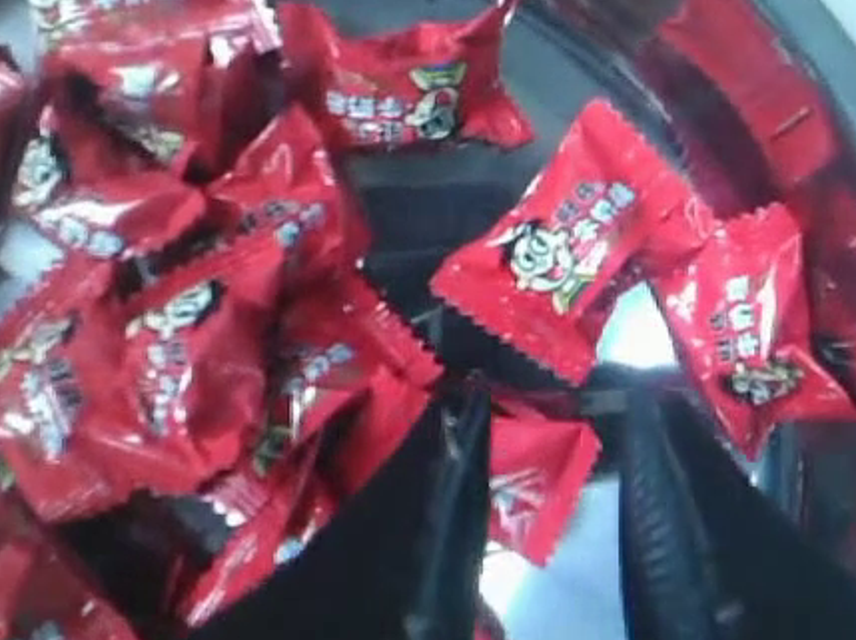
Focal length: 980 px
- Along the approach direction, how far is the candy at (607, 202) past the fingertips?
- About 2.4 in.
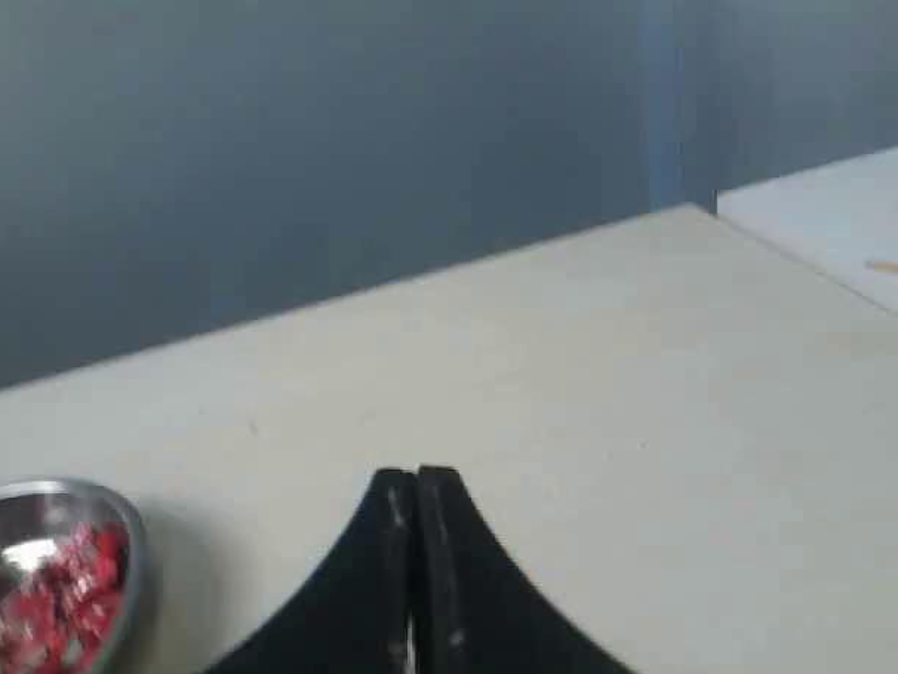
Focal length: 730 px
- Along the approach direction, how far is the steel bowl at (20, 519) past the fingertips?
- About 10.6 in.
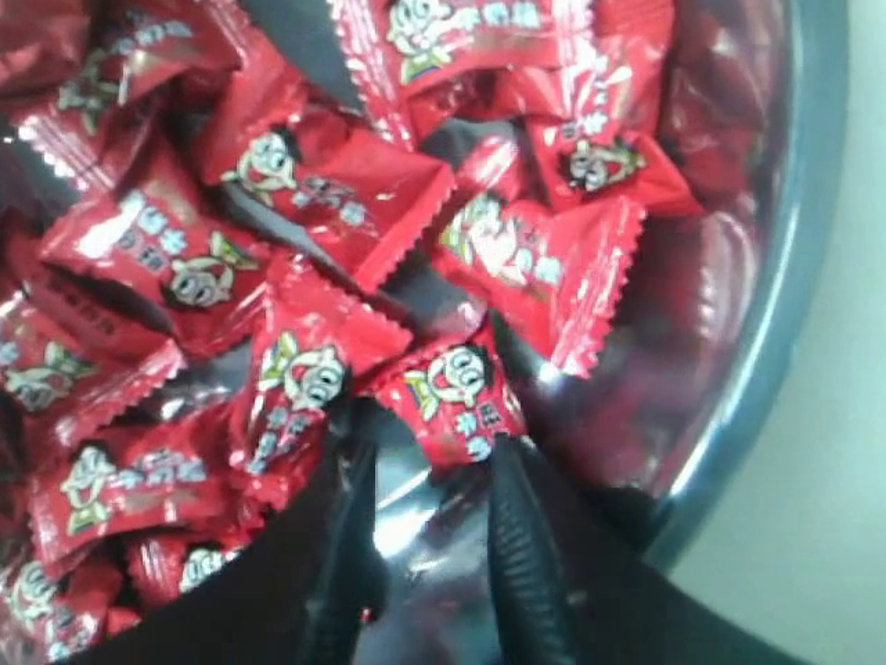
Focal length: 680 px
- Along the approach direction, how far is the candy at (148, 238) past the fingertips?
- About 0.4 in.
